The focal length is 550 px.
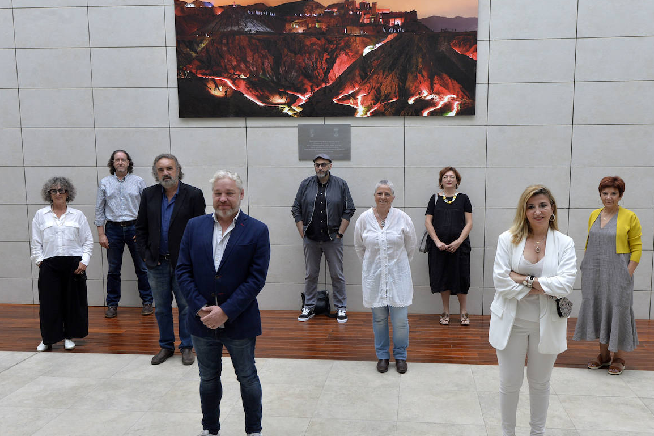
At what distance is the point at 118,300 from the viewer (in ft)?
21.6

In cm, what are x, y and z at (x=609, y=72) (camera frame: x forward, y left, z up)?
(585, -304, 156)

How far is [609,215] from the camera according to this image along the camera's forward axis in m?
4.36

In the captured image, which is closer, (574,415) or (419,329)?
(574,415)

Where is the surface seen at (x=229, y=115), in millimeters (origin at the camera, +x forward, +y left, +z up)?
(6406, 1135, 1192)

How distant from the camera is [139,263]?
6.45m

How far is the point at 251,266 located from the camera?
10.1ft

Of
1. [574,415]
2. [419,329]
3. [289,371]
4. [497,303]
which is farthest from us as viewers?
[419,329]

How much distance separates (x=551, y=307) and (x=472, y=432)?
1068mm

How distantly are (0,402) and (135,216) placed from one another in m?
2.77

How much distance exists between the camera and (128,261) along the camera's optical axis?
672 cm

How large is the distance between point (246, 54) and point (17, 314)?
3994 millimetres

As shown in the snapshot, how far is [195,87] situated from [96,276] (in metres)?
2.63

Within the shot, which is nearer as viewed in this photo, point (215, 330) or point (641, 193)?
point (215, 330)

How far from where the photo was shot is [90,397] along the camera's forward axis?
401cm

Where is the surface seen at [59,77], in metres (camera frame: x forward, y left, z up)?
(6.57, 3.17, 1.66)

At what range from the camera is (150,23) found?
6374mm

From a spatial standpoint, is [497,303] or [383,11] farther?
[383,11]

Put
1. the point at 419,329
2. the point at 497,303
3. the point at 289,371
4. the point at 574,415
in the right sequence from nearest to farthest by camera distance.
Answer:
the point at 497,303
the point at 574,415
the point at 289,371
the point at 419,329

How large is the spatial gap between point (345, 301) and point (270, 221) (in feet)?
4.25

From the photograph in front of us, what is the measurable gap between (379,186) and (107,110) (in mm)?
3808

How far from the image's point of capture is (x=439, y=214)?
5926 mm

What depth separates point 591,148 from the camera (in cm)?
595
